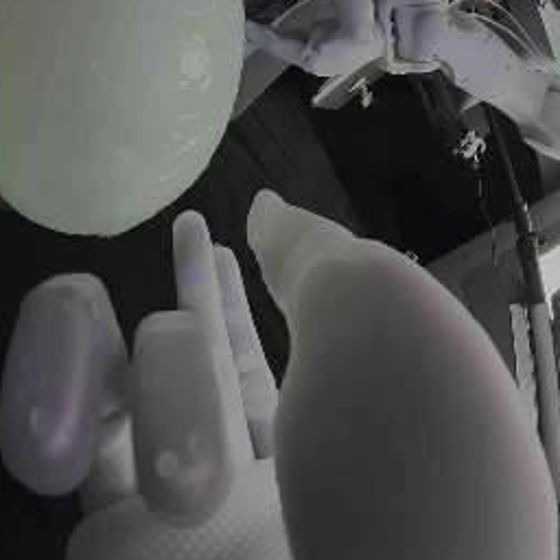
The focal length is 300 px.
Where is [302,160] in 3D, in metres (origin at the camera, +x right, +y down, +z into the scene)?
(0.162, -0.713, 2.131)

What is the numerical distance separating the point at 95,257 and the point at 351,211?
2555 millimetres

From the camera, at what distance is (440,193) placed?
2548 mm

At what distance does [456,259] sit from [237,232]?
92.11 inches

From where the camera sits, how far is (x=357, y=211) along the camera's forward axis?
9.584 ft

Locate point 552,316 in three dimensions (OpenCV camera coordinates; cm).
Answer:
(58.1, 4.7, 45.7)

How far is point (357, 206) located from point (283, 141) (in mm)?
1249

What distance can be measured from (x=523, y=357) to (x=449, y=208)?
2500mm

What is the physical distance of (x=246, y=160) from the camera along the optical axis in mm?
1404

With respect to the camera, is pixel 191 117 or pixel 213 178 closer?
pixel 191 117

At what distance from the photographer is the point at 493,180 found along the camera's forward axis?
2287 millimetres

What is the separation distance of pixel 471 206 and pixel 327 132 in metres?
1.532

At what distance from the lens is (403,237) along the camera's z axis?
285.4cm

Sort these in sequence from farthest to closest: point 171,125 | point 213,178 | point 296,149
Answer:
point 296,149 → point 213,178 → point 171,125

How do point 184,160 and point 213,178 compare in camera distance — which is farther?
point 213,178

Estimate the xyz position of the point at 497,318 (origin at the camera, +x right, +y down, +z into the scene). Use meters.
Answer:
(1.565, 0.191, 1.746)

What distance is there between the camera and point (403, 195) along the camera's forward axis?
2.698 meters

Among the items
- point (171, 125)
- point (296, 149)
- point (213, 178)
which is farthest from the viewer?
point (296, 149)

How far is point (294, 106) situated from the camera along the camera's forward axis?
8.174ft

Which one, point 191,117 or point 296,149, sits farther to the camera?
point 296,149

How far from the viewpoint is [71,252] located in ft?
1.875

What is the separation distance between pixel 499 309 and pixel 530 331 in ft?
5.554

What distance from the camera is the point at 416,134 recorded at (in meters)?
2.430
